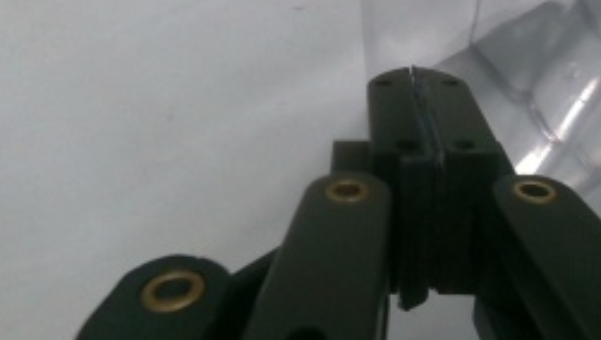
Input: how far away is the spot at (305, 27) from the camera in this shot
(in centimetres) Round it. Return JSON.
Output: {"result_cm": 18}
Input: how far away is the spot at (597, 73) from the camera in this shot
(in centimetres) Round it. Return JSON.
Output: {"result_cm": 16}
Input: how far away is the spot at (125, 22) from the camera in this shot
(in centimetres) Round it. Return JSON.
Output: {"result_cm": 19}
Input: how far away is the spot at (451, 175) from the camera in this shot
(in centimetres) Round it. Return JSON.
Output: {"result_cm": 9}
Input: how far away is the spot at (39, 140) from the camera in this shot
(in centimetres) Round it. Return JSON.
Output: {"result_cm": 17}
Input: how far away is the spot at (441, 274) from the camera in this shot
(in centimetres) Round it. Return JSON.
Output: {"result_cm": 9}
